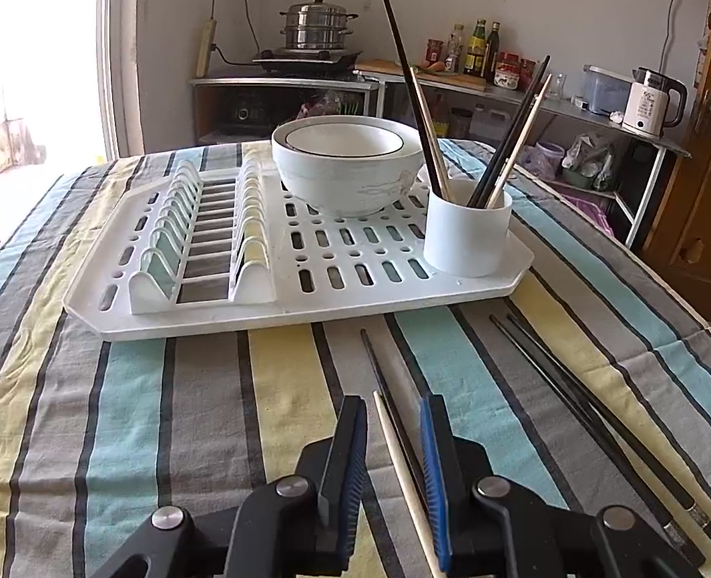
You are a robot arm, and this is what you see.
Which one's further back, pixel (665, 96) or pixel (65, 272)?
pixel (665, 96)
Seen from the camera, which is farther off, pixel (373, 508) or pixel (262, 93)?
pixel (262, 93)
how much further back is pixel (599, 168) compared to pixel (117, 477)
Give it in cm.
125.1
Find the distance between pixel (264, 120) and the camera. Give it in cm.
151.2
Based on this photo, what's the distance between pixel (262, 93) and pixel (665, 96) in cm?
148.2
